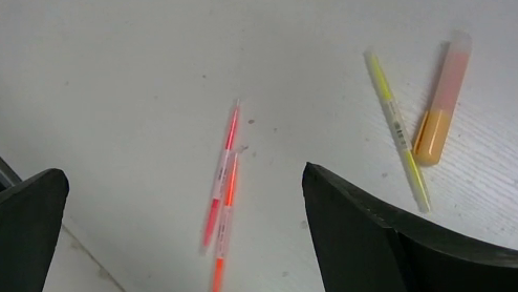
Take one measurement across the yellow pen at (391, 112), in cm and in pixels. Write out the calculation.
Physical span ≈ 15.5 cm
Opposite edges: (369, 49), (427, 212)
Apparent span = √((427 - 369)² + (212 - 49)²) = 173 px
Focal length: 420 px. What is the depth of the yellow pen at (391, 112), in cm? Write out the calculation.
Depth = focal length · physical span / apparent span = 420 · 15.5 / 173 = 37.6 cm
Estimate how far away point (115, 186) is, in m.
0.43
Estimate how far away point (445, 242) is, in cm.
7.9
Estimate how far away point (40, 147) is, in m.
0.47
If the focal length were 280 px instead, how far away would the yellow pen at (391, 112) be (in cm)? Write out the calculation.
Depth = focal length · physical span / apparent span = 280 · 15.5 / 173 = 25.1 cm
